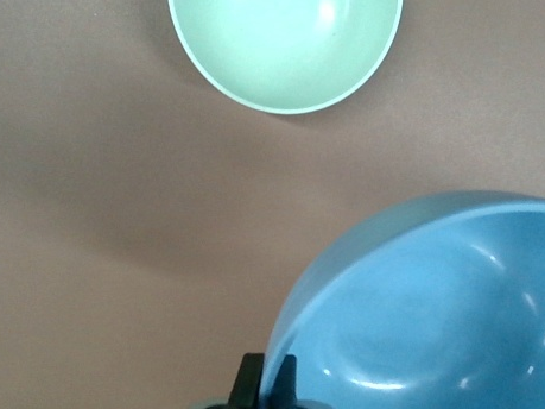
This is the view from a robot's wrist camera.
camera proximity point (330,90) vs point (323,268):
point (323,268)
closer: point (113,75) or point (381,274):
point (381,274)
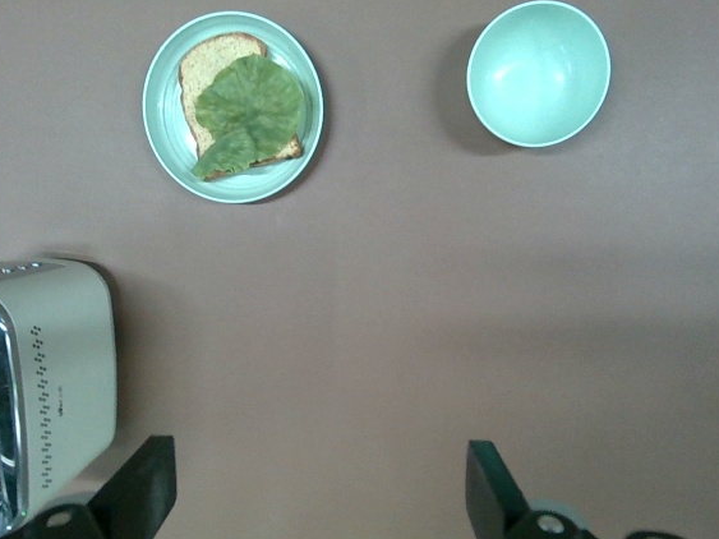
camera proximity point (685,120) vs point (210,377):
point (685,120)
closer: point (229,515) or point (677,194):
point (677,194)
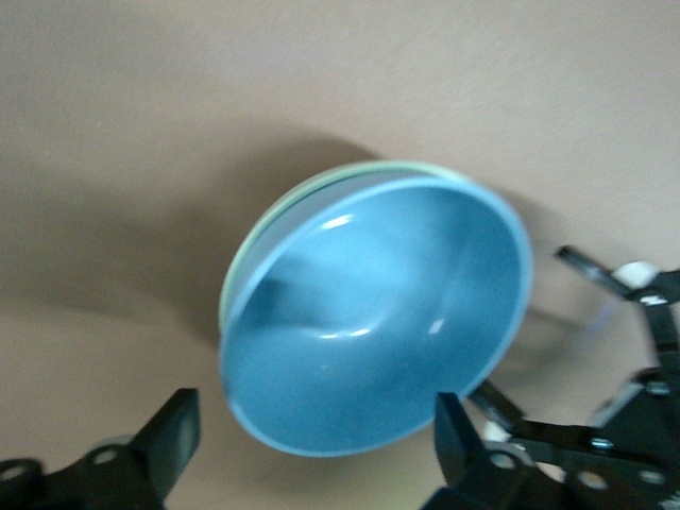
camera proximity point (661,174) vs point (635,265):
point (635,265)
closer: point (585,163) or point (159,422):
point (159,422)
